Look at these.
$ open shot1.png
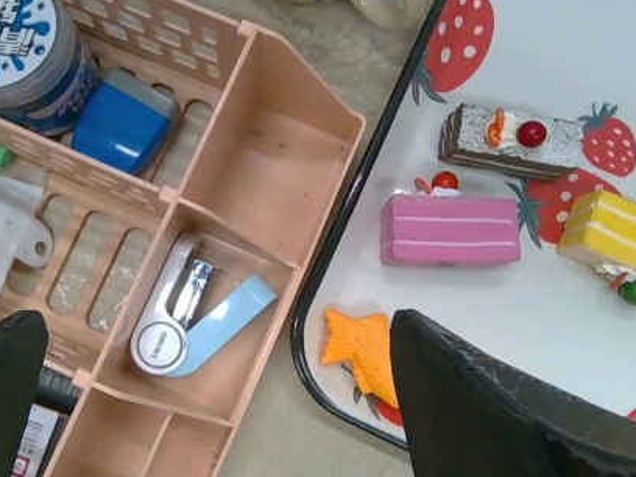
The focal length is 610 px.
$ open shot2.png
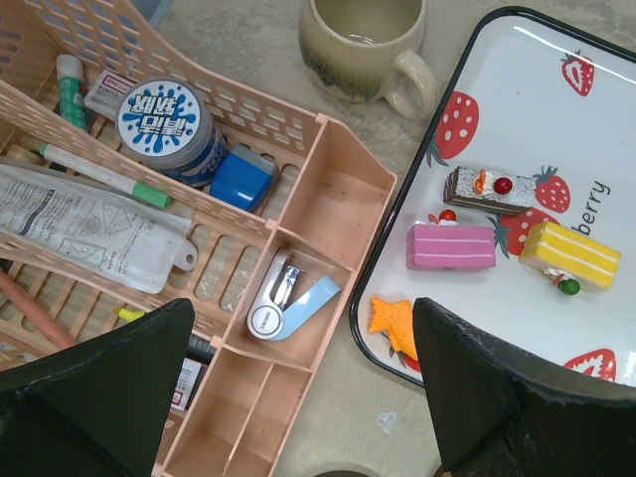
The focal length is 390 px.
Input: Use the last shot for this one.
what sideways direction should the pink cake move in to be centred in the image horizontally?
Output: left
